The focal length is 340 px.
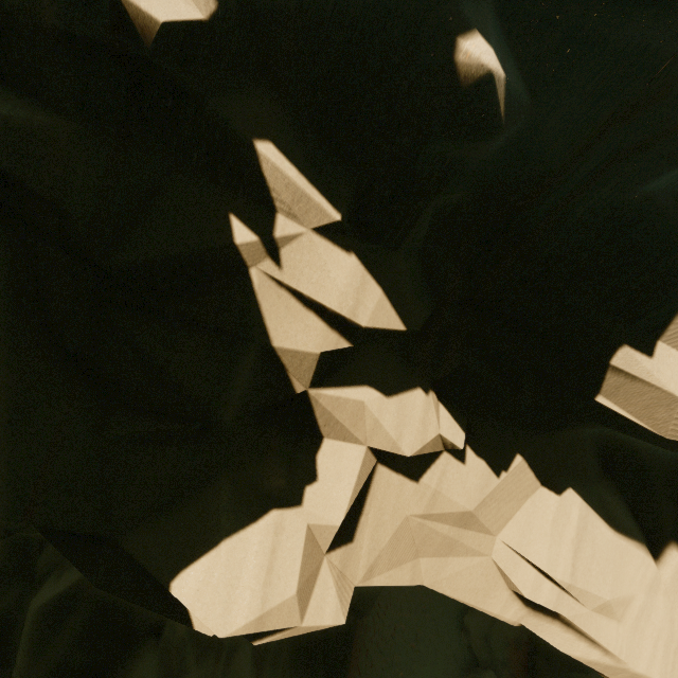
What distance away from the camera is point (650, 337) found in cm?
337

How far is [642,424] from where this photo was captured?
12.2 feet

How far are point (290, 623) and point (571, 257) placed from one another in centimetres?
476

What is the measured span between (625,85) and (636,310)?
2.03 metres

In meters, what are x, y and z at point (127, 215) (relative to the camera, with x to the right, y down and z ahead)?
(-1.62, -0.94, 2.60)

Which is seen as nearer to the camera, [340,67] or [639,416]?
[340,67]

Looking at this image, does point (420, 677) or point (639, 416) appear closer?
point (639, 416)

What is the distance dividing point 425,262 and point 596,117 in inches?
64.5

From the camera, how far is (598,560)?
5.21 m

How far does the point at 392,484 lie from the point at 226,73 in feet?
14.6

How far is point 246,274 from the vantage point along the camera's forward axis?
2891 mm

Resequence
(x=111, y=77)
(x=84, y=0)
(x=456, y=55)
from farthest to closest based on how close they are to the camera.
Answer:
1. (x=111, y=77)
2. (x=84, y=0)
3. (x=456, y=55)

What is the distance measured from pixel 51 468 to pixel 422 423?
12.1ft

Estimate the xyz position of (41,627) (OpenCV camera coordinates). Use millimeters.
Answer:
(-5687, 5525, 6488)

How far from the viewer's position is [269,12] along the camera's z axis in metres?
2.22

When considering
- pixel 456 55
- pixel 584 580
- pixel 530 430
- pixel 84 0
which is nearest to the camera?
pixel 456 55

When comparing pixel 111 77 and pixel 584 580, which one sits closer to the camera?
pixel 111 77

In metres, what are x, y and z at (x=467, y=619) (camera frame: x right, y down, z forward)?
(6.94, 15.11, 18.28)

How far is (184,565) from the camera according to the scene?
335cm

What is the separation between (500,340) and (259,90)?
3.35 m

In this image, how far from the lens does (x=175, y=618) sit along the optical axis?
11.5 ft

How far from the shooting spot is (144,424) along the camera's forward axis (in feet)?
10.6

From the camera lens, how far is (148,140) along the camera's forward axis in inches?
103
